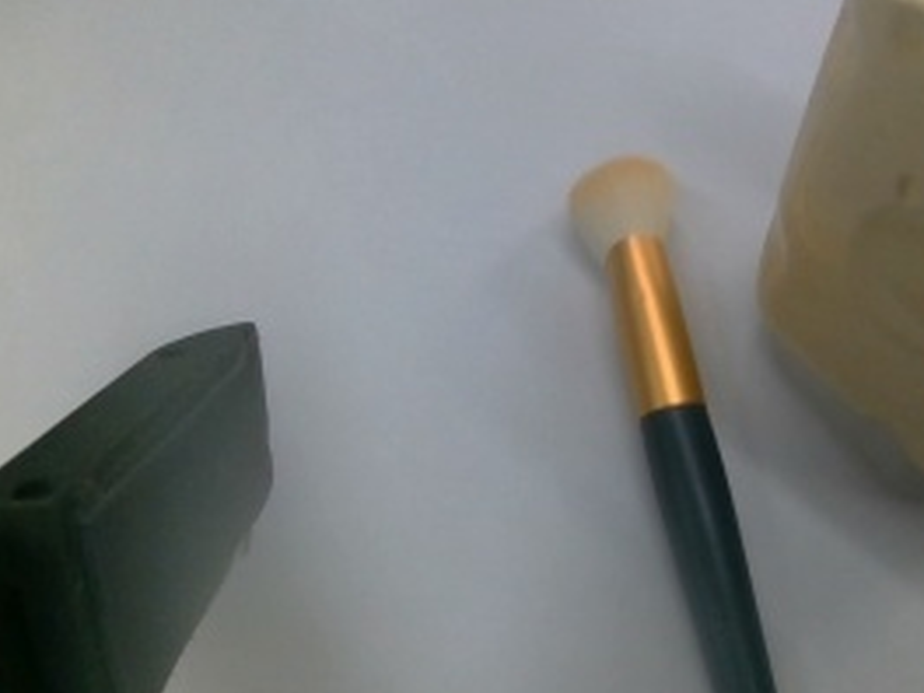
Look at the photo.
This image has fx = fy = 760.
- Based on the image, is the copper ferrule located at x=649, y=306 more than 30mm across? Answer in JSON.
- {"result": false}
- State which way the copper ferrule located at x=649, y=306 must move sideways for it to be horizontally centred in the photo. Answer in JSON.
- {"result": "left"}
